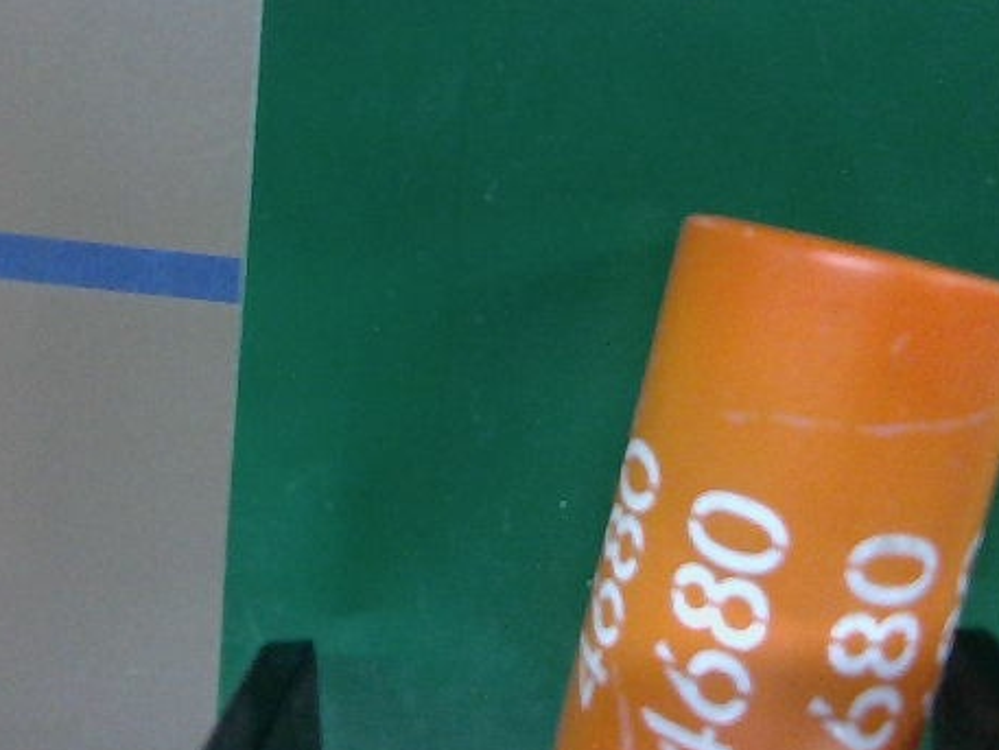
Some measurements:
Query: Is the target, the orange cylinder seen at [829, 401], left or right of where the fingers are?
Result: Right.
